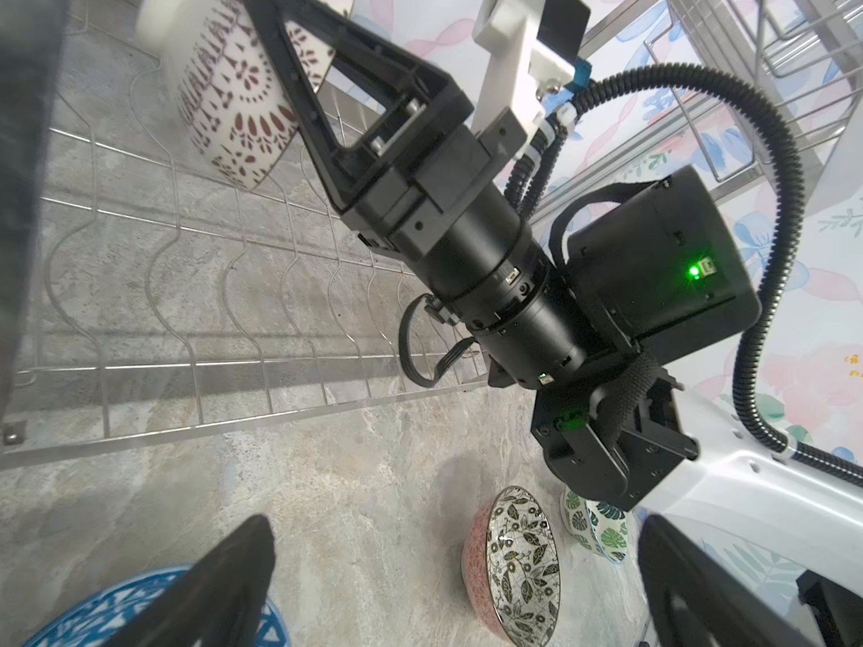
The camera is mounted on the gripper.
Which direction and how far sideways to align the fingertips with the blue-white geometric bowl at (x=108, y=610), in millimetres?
141 left

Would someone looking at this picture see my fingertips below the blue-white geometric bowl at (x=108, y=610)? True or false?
false

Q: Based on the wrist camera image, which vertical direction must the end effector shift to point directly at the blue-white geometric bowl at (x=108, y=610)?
down

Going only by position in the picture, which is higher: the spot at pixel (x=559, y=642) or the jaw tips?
the jaw tips

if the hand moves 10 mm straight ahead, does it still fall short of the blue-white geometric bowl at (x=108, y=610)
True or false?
true

